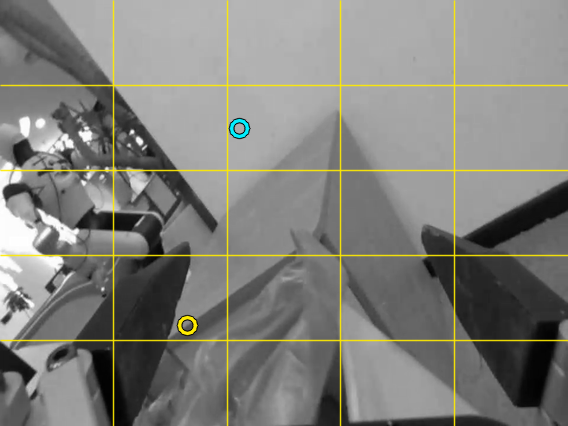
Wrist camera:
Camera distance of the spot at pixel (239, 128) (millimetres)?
717 millimetres.
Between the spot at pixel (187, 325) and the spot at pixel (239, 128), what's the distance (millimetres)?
376 millimetres.
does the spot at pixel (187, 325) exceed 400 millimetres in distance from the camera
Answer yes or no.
Yes.
